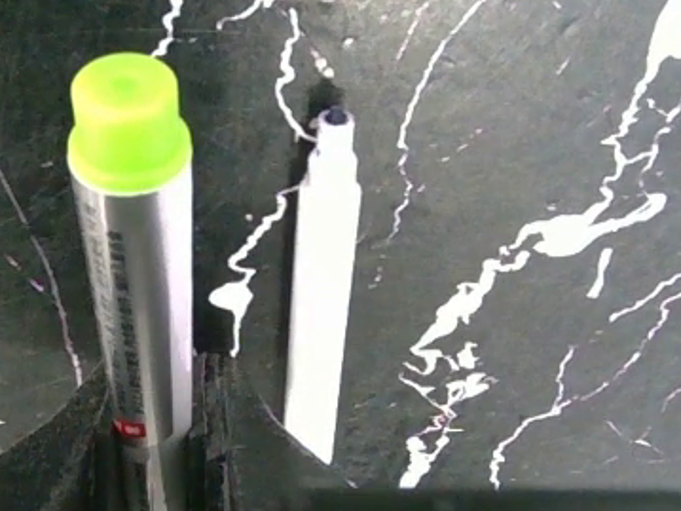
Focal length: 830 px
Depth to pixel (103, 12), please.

4.1 inches

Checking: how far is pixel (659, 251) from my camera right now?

5.8 inches

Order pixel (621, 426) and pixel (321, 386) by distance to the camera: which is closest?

pixel (321, 386)

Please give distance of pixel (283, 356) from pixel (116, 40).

2.7 inches

